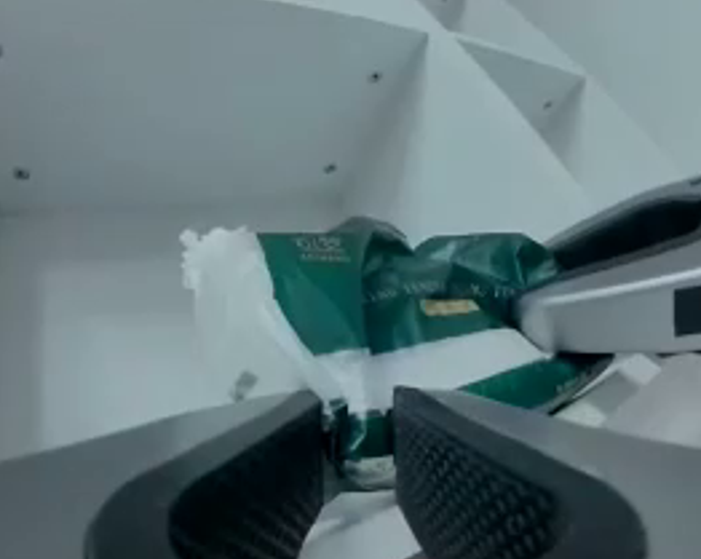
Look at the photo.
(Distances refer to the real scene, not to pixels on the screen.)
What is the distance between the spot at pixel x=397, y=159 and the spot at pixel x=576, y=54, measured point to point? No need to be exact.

69 centimetres

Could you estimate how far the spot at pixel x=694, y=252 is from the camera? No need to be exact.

11 centimetres

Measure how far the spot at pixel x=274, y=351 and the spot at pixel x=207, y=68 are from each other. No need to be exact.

25 centimetres

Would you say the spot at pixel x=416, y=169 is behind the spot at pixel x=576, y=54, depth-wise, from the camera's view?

no

